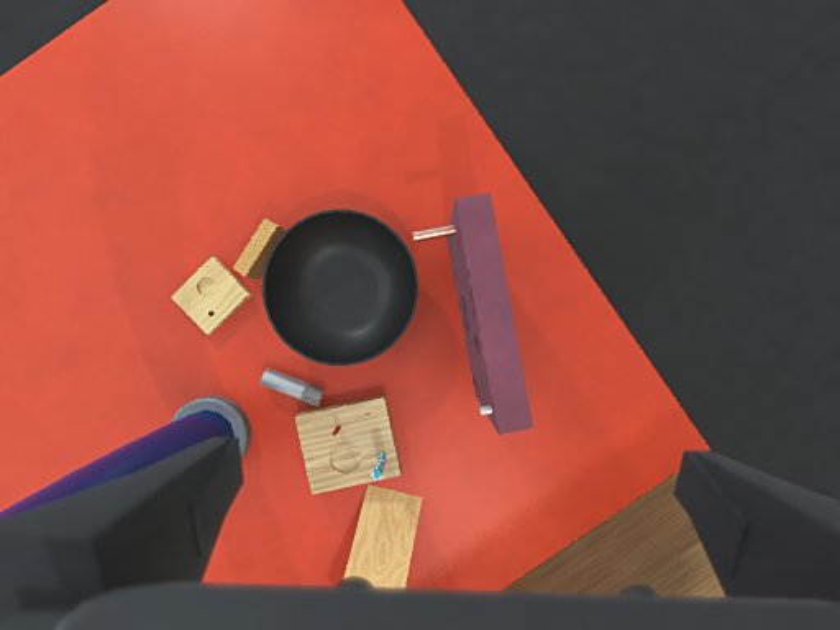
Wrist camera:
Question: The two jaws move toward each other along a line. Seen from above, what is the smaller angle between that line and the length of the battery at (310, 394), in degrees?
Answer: 19

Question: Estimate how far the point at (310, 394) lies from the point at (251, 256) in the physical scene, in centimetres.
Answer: 16.4

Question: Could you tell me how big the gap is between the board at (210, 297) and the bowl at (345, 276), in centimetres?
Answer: 3.9

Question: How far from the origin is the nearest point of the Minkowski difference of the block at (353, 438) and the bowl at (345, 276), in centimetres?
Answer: 4.9

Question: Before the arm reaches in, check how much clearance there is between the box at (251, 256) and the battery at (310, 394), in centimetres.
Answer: 10.2

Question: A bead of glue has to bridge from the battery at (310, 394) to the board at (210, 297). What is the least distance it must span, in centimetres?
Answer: 7.5

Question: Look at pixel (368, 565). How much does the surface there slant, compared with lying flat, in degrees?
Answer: 33

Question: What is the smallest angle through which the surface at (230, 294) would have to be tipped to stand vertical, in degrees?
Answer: 90

